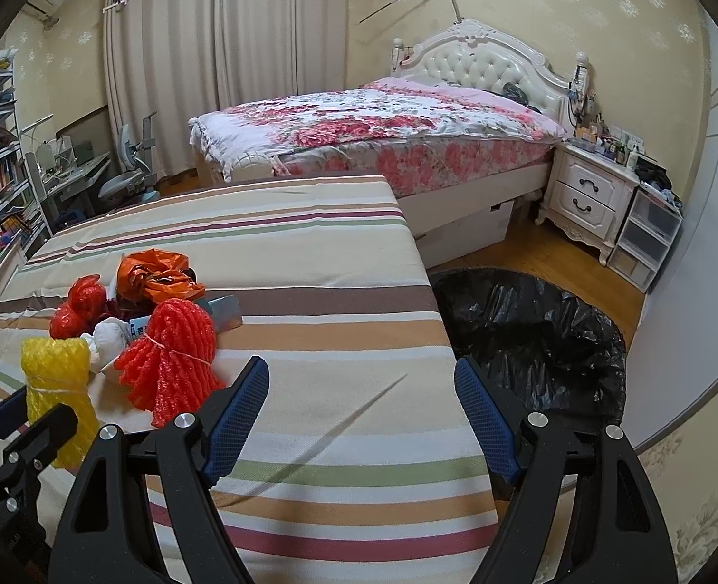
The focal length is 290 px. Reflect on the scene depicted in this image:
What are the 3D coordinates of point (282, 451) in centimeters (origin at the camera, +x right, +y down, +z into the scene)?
(-4.2, 8.6, 13.8)

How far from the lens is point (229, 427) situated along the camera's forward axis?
75 mm

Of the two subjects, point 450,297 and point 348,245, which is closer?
point 348,245

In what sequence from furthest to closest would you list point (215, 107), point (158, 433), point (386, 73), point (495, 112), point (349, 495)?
point (386, 73) > point (215, 107) > point (495, 112) > point (349, 495) > point (158, 433)

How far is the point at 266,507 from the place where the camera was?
0.114m

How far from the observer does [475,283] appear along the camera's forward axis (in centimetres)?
36.7

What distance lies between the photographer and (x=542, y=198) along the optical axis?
147.8 cm

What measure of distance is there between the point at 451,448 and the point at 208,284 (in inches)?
9.14

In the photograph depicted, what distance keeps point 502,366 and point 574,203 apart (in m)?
1.525

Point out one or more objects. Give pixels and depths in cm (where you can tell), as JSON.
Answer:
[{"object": "striped table", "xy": [314, 264], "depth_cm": 25.6}, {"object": "black bag", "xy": [528, 340], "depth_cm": 34.0}, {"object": "flowered bed", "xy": [376, 126], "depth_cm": 73.8}, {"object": "white wad", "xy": [108, 337]}, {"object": "white nightstand", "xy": [590, 202], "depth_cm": 119.5}]

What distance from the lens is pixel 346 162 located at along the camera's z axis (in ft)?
2.251

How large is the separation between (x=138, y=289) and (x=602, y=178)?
1.825 m

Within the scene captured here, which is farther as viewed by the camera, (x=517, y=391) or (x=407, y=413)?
(x=517, y=391)

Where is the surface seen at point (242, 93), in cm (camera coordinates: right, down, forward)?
(-113.0, -189.6, 218.4)

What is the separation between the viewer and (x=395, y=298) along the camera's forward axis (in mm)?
223

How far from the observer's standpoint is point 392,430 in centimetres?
14.7

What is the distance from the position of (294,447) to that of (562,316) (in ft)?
1.163

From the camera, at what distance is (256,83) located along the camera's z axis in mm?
2193
